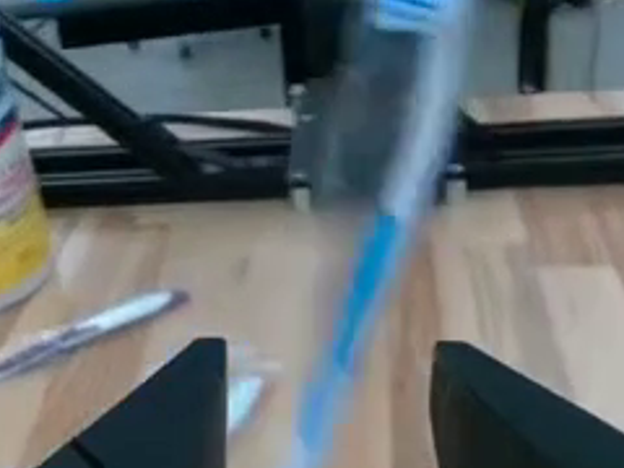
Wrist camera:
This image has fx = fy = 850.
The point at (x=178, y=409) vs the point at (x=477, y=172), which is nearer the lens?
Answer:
The point at (x=178, y=409)
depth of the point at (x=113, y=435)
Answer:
7.6 centimeters
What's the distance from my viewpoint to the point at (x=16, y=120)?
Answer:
49.0 centimeters
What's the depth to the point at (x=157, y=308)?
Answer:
49.1 centimeters
